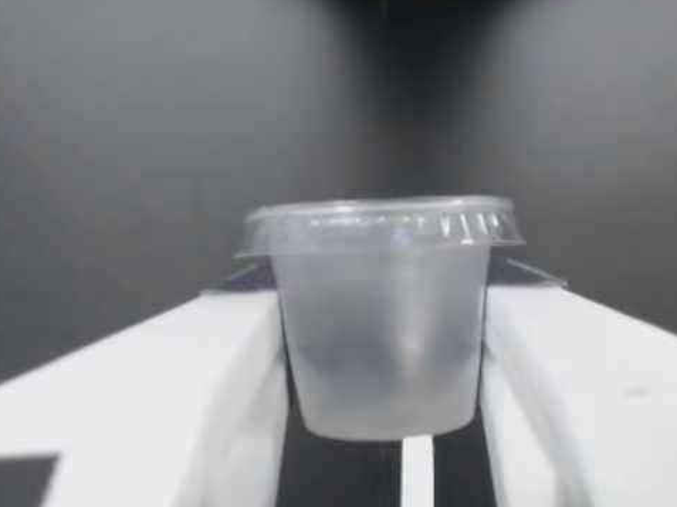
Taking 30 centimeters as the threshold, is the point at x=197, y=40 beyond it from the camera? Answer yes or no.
Yes.
